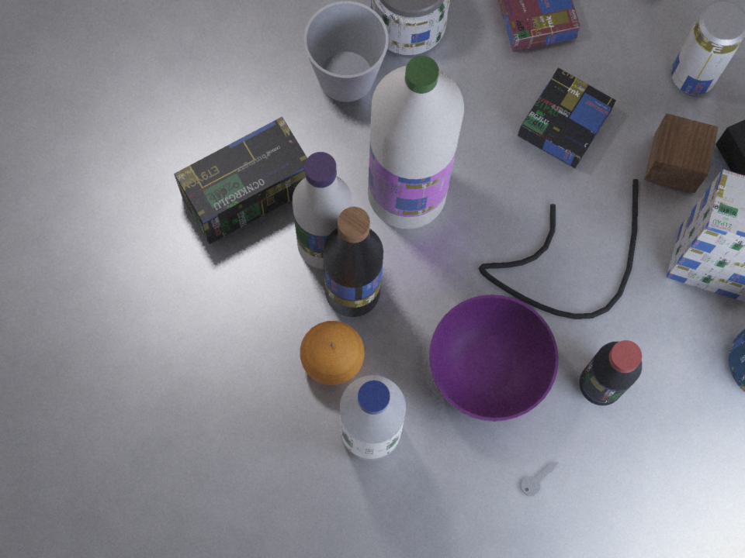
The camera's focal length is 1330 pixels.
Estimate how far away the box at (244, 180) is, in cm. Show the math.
Actual size ≈ 13.5 cm
Opposite edges: (189, 210), (301, 149)
Size in the image = sqrt((301 - 189)^2 + (210 - 149)^2) = 128 px
Depth = focal length * actual size / size in the image = 1330 * 13.5 / 128 = 140.3 cm
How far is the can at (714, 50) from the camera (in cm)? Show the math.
Actual size ≈ 5.1 cm
Opposite edges: (688, 36), (731, 59)
Size in the image = sqrt((731 - 688)^2 + (59 - 36)^2) = 49 px
Depth = focal length * actual size / size in the image = 1330 * 5.1 / 49 = 138.4 cm
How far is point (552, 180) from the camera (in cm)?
149.5
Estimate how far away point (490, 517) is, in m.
1.388
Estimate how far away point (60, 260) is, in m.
1.458
